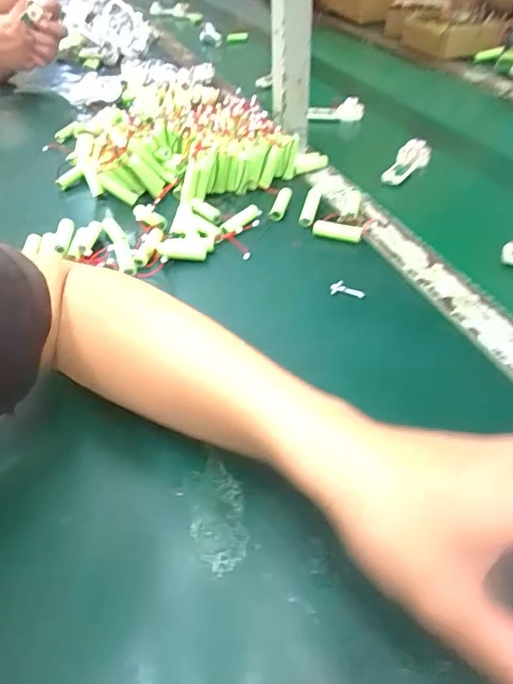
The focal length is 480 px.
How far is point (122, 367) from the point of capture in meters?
0.30

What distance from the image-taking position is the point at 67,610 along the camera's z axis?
0.871 ft

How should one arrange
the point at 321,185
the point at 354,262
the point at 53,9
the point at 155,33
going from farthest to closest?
the point at 155,33
the point at 53,9
the point at 321,185
the point at 354,262

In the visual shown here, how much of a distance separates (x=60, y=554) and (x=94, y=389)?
109mm

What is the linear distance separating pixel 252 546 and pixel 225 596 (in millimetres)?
30

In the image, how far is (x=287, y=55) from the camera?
23.28 inches

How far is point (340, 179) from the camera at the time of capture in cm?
61.5

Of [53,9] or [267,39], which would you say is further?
[267,39]

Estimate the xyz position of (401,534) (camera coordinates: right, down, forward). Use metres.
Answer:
(0.060, 0.080, 0.199)

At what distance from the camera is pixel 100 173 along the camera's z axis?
55.4 cm

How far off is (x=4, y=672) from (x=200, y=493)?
0.13 m

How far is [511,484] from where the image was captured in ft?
0.64

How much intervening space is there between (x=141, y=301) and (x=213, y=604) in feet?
0.61

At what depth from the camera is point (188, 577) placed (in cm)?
26.9

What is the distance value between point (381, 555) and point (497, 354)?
24.3 cm

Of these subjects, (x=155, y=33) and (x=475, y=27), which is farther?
(x=155, y=33)

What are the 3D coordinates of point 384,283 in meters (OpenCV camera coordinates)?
(0.118, -0.054, 0.442)

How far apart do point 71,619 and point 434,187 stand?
27.98 inches

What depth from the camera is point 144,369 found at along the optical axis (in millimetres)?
296

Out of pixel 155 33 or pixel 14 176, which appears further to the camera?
pixel 155 33

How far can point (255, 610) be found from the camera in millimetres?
258

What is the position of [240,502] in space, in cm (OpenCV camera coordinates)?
(-1.0, 10.1, 30.0)

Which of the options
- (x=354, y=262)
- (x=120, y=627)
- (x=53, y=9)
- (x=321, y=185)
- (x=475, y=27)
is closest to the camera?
(x=120, y=627)
